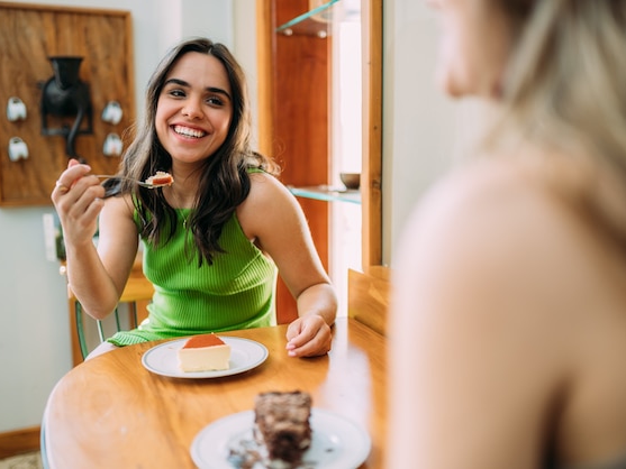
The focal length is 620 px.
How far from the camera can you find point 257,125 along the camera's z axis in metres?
2.43

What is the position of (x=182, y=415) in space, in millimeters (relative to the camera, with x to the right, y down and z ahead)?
(-214, 297, 1021)

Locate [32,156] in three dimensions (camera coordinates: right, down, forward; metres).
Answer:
(-1.26, -0.35, 2.81)

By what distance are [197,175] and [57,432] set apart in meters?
1.01

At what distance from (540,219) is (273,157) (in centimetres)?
197

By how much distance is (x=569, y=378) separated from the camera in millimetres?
414

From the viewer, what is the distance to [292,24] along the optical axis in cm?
217

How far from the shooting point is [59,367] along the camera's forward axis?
2.98 meters

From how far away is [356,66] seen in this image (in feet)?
6.97

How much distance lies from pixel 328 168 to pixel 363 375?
50.9 inches

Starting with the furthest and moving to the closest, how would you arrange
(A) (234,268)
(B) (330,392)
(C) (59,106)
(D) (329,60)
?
(C) (59,106) > (D) (329,60) > (A) (234,268) > (B) (330,392)

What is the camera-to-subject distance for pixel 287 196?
70.8 inches

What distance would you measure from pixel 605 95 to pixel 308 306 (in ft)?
4.19

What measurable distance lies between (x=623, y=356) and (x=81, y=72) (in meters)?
2.90

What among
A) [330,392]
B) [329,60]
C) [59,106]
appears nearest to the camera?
[330,392]

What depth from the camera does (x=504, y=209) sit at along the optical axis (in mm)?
397

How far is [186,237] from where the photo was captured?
1737 millimetres

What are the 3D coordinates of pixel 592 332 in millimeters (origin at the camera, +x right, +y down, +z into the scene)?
(182, 64, 402)

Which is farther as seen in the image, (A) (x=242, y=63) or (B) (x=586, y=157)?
(A) (x=242, y=63)

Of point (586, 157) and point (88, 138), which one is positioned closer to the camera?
point (586, 157)

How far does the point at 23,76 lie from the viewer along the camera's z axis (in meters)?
2.76

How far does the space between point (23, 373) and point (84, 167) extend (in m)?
1.85

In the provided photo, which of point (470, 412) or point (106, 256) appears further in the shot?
point (106, 256)
